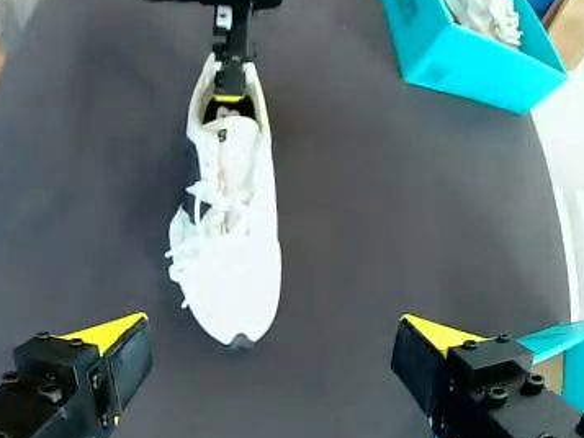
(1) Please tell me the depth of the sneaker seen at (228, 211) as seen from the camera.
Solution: 29.4 cm
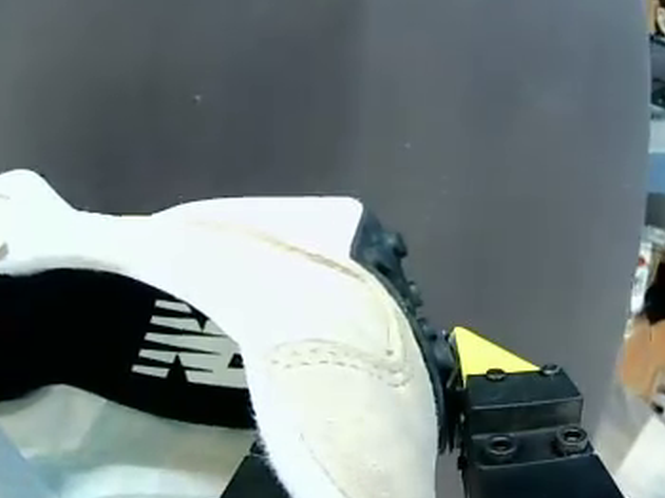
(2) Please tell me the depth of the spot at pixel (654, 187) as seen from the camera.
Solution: 54.9 cm
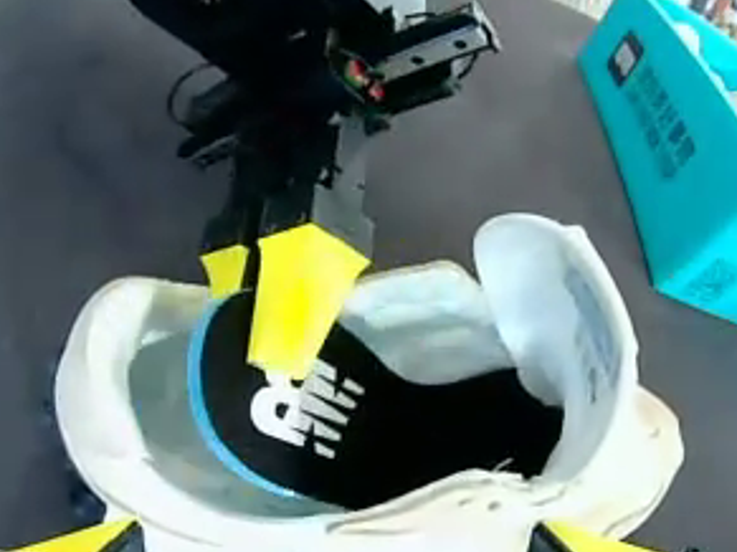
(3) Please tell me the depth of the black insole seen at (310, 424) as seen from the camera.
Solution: 15.4 cm
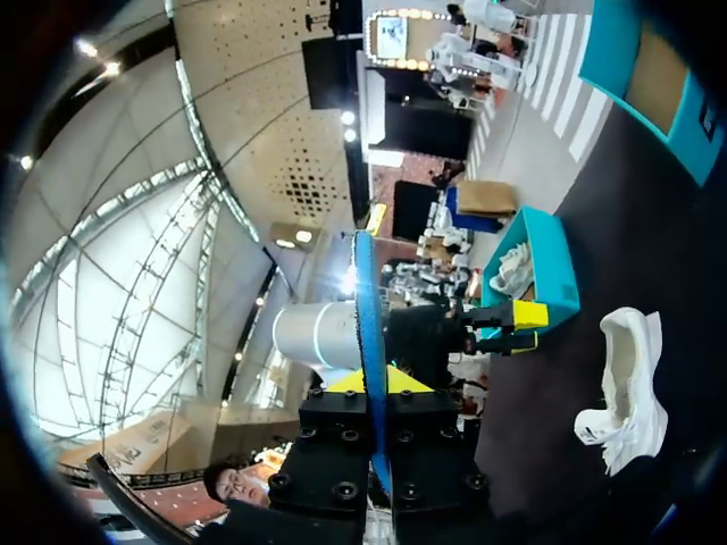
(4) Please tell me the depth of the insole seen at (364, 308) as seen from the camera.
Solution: 9.1 cm
